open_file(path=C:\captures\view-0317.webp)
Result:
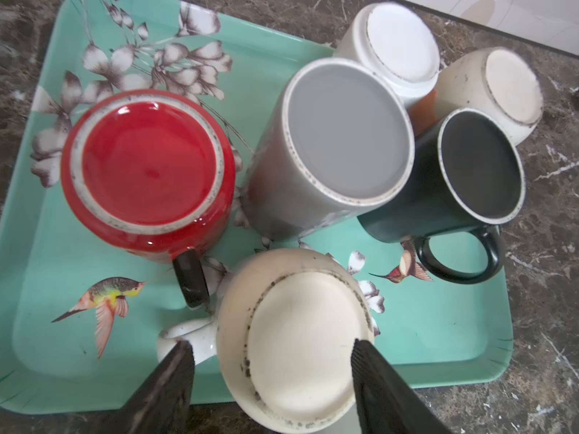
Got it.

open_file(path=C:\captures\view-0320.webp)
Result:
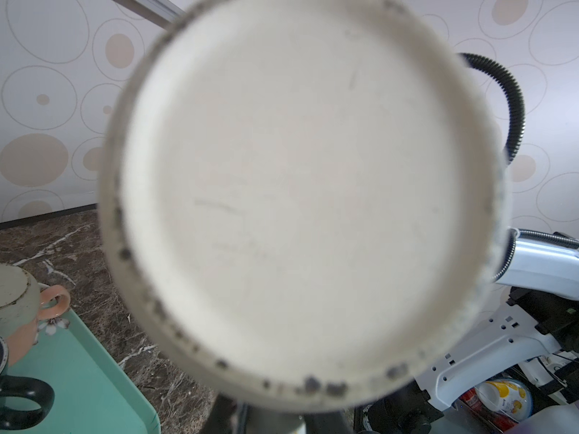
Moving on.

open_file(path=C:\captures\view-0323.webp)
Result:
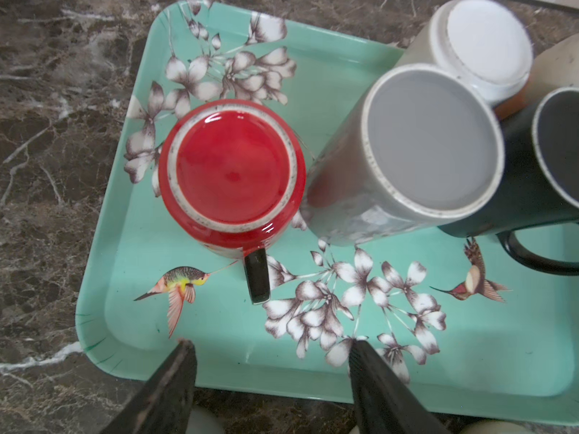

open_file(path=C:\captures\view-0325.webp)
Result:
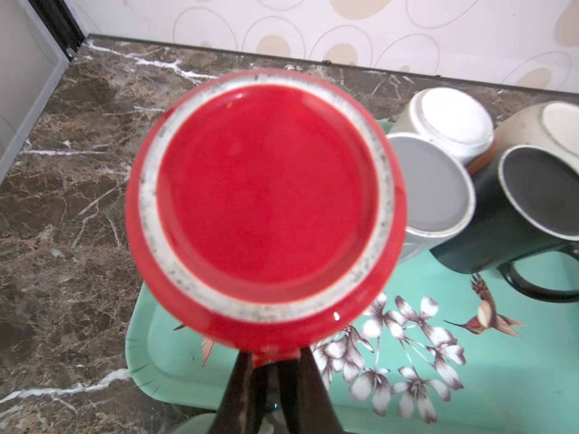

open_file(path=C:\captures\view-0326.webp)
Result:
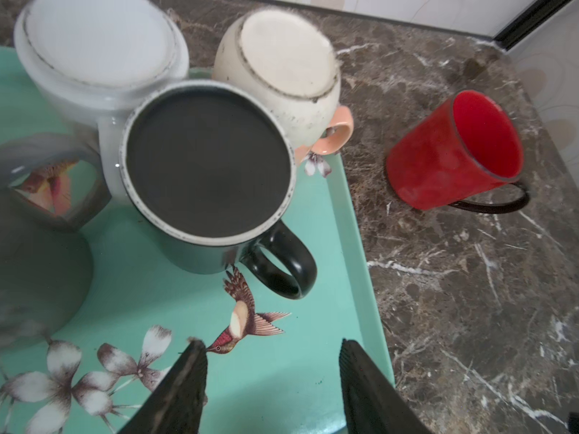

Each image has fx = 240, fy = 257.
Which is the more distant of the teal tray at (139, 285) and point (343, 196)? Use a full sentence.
Comparing the teal tray at (139, 285) with point (343, 196), the object at greater depth is point (343, 196).
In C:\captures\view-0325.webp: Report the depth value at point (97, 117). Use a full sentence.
The depth of point (97, 117) is 29.1 cm.
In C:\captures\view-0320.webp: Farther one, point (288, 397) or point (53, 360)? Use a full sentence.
Of the two, point (288, 397) and point (53, 360), the farther is point (53, 360).
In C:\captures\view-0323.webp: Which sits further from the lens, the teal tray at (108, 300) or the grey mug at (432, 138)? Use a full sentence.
Comparing how far the grey mug at (432, 138) and the teal tray at (108, 300) are from the camera, the farther is the teal tray.
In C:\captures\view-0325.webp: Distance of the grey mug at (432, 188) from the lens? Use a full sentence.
The grey mug at (432, 188) is at a depth of 16.5 cm.
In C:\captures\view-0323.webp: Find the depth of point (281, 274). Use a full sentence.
The range from the camera to point (281, 274) is 20.9 cm.
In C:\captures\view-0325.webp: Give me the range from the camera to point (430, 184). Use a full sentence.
The z-distance from the camera to point (430, 184) is 16.6 cm.
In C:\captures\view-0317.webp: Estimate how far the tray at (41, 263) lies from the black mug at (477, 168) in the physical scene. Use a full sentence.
As the crow flies, the black mug at (477, 168) to the tray at (41, 263) is 31.1 cm.
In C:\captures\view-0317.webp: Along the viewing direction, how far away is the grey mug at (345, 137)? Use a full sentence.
In camera coordinates, the grey mug at (345, 137) has a depth of 12.2 cm.
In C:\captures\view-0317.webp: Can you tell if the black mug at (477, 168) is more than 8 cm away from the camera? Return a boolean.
True
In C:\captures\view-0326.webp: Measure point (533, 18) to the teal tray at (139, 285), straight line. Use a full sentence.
The teal tray at (139, 285) lies at a distance from point (533, 18) of about 76.1 cm.
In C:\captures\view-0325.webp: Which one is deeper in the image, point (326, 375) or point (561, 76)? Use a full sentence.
Of point (561, 76) and point (326, 375), the one sitting further away is point (561, 76).
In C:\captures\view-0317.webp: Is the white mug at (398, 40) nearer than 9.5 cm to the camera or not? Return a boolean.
False
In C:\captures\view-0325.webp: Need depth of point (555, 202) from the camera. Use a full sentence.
Point (555, 202) lies at roughly 19.8 cm from the camera.
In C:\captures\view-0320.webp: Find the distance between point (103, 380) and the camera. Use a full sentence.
Point (103, 380) lies at roughly 31.2 cm from the camera.
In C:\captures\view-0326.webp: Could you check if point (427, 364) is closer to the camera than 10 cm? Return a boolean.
False
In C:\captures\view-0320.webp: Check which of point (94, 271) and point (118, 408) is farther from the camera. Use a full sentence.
Given point (94, 271) and point (118, 408), the farther one from the lens is point (94, 271).
